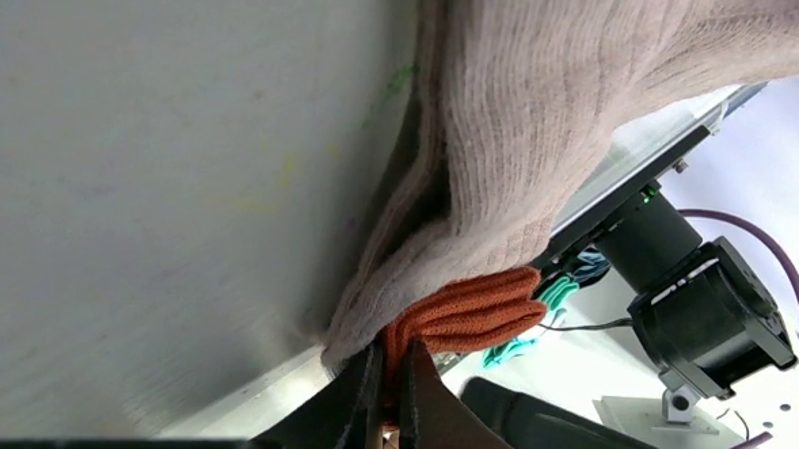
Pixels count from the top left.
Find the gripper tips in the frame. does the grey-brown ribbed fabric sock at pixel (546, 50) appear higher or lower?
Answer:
higher
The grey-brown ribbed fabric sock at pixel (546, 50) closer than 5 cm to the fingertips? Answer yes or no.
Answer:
no
